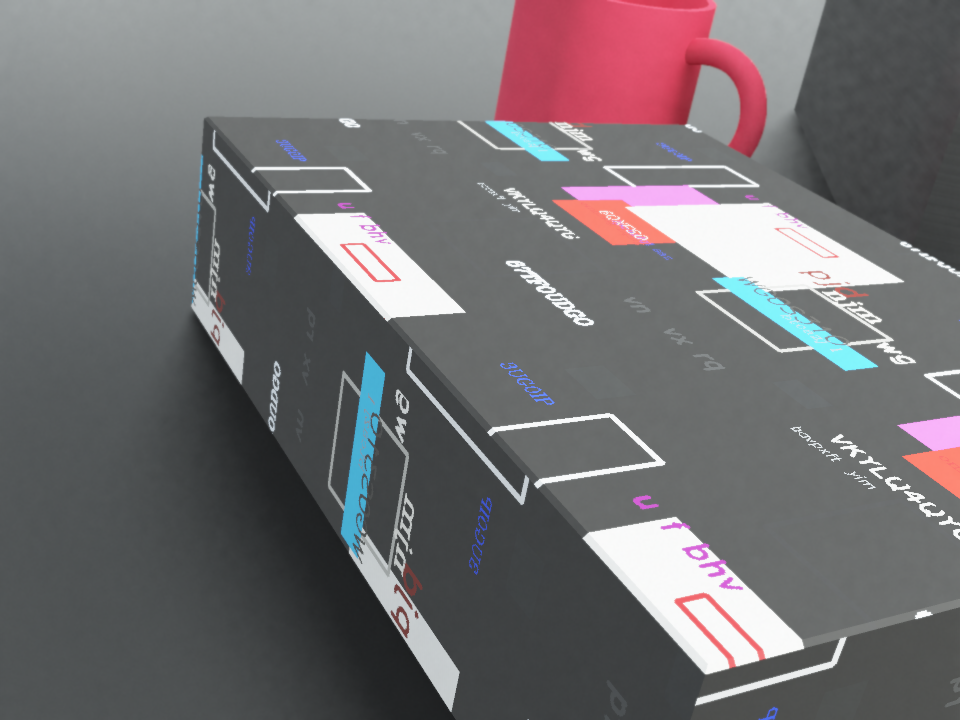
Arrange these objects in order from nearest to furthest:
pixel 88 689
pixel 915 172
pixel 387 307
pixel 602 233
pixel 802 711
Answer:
pixel 802 711
pixel 88 689
pixel 387 307
pixel 602 233
pixel 915 172

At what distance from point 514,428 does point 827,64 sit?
1.611 feet

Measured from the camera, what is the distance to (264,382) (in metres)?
0.289

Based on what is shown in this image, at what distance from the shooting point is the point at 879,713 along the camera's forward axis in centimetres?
17.7

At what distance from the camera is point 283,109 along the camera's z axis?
1.725 feet

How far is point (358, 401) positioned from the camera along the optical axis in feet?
0.787

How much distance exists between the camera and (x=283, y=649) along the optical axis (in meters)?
0.223

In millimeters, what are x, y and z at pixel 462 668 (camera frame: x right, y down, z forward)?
(-3, 54, 209)

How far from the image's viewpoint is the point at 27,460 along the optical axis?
262mm

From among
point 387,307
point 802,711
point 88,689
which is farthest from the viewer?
point 387,307

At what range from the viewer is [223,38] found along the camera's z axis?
2.030ft

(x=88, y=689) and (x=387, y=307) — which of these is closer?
(x=88, y=689)

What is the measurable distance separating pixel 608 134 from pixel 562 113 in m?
0.102

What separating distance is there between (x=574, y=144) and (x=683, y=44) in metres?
0.131

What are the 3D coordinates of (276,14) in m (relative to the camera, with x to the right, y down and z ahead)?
(-0.116, -0.198, 0.688)

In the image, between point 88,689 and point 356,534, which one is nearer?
point 88,689

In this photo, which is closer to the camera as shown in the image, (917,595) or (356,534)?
(917,595)

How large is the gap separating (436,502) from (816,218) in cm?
16.1

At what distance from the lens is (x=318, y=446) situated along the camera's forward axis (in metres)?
0.261

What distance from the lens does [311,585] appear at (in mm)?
241

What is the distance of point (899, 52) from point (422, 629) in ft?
1.186

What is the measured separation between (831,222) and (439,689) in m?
0.175

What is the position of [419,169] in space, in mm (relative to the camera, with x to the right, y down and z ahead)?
(-15, -48, 305)
